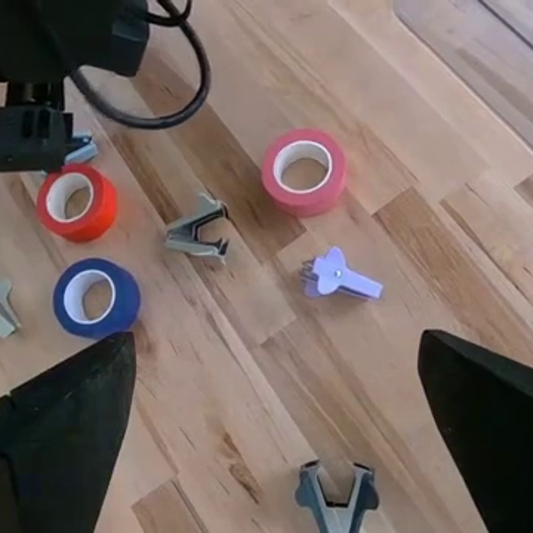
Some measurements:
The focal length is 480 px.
Prompt: Sweeping your gaze from the left side of the picture, which of the red tape roll near (305,142) or the orange tape roll near (80,228) would you notice later?
Response: the red tape roll

Prompt: Suppose this picture is shown in an ordinary, unmirrored preview. Does the orange tape roll near (80,228) appear on the right or left side of the red tape roll near (305,142)?
Response: left

Prompt: Cutting away the image from the bottom up, is the red tape roll near (305,142) gone before the orange tape roll near (80,228)?
Response: no

